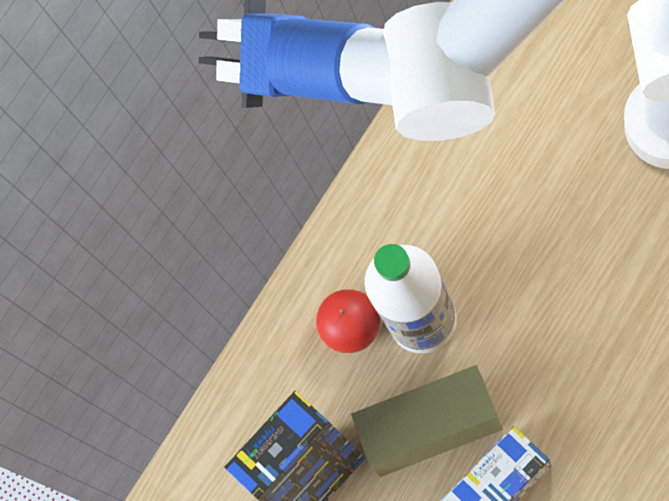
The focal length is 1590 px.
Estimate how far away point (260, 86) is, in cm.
120.9
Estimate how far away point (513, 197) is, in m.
1.56
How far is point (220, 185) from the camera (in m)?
2.17
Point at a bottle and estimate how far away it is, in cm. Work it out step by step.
Location: (411, 297)
Edges: (378, 313), (442, 281)
Apparent size = √((442 - 378)² + (313 - 281)²) = 72 px
Actual size ≈ 6.4 cm
Depth = focal length · actual size / apparent size = 1590 · 6.4 / 72 = 141.3 cm
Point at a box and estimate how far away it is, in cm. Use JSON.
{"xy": [294, 456], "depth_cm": 133.2}
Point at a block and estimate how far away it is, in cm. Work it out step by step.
Location: (426, 422)
Edges: (363, 446), (490, 397)
Apparent size = √((490 - 363)² + (446 - 397)²) = 136 px
Actual size ≈ 12.4 cm
Depth = focal length · actual size / apparent size = 1590 · 12.4 / 136 = 145.0 cm
